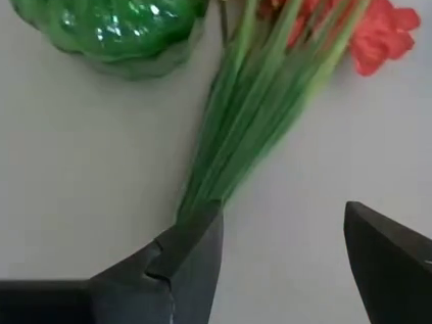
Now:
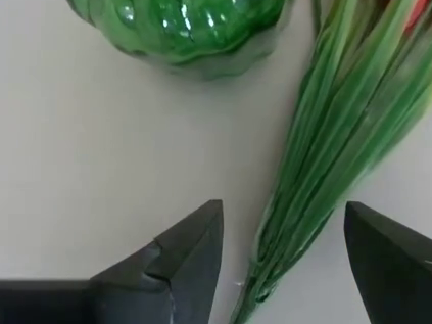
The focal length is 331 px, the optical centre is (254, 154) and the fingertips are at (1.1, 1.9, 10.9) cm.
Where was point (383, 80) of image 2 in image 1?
[272, 84]
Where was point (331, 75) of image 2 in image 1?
[233, 78]
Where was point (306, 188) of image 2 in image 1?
[215, 168]
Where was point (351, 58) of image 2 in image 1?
[249, 67]
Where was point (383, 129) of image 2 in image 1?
[272, 120]
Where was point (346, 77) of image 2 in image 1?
[244, 80]
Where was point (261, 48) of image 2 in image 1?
[179, 56]
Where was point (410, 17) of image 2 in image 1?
[289, 38]
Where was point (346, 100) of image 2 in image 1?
[244, 99]
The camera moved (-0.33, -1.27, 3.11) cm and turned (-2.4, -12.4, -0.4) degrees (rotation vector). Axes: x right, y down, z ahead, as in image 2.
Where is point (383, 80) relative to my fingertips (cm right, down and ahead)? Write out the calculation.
Match in image 1: (272, 84)
Lens distortion: small
Corrected for the turn = (272, 84) rotated by (2.4, 12.4, 0.4) degrees = (347, 67)
Shift in x = 347 − 383 = -36 px
Pixels from centre = 347 − 254 = 93 px
Depth = (focal length × move right − pixels from centre × move ahead) ÷ shift = (331 × (-0.33) − 93 × 3.11) ÷ (-36) = (-109.23 − 289.23) ÷ (-36) = -398.46 ÷ (-36) = 11.1 cm
Right of the camera = (x − centre x) × depth ÷ focal length = (383 − 254) × 11.1 ÷ 331 = 4.3 cm
Down from the camera = (y − centre y) × depth ÷ focal length = (80 − 154) × 11.1 ÷ 331 = -2.5 cm
Offset = (right, down, depth) − fingertips = (4.3, -2.5, 11.1) − (1.1, 1.9, 10.9) = (3.2, -4.4, 0.2) cm
If I closed now, would that point be between the fingertips? no
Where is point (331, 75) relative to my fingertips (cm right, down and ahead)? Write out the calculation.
Match in image 1: (233, 78)
Lens distortion: small
Corrected for the turn = (233, 78) rotated by (2.4, 12.4, 0.4) degrees = (306, 62)
Shift in x = 306 − 331 = -25 px
Pixels from centre = 306 − 254 = 52 px
Depth = (focal length × move right − pixels from centre × move ahead) ÷ shift = (331 × (-0.33) − 52 × 3.11) ÷ (-25) = (-109.23 − 161.72) ÷ (-25) = -270.95 ÷ (-25) = 10.8 cm
Right of the camera = (x − centre x) × depth ÷ focal length = (331 − 254) × 10.8 ÷ 331 = 2.5 cm
Down from the camera = (y − centre y) × depth ÷ focal length = (75 − 154) × 10.8 ÷ 331 = -2.6 cm
Offset = (right, down, depth) − fingertips = (2.5, -2.6, 10.8) − (1.1, 1.9, 10.9) = (1.4, -4.5, -0.1) cm
If I closed now, would that point be between the fingertips? no
